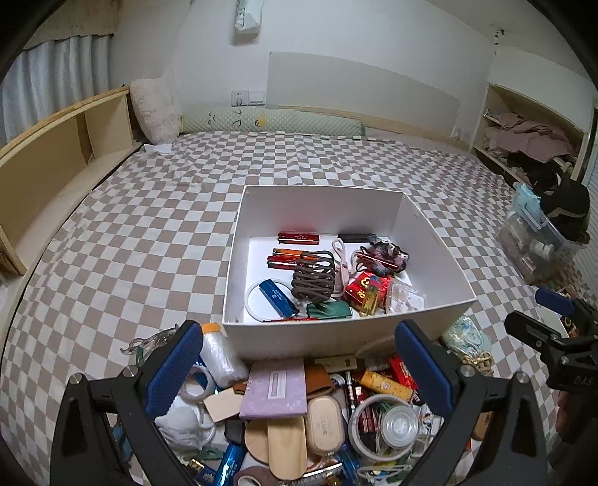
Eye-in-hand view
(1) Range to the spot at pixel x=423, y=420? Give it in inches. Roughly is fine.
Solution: 8 in.
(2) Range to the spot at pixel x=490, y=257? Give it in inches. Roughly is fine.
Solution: 18 in.
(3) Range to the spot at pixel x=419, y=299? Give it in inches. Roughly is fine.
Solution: 13 in.
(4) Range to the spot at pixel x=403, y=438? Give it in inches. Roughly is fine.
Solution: 7 in.
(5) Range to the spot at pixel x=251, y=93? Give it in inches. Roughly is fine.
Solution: 36 in.
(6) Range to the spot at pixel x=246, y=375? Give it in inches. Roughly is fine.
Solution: 9 in.
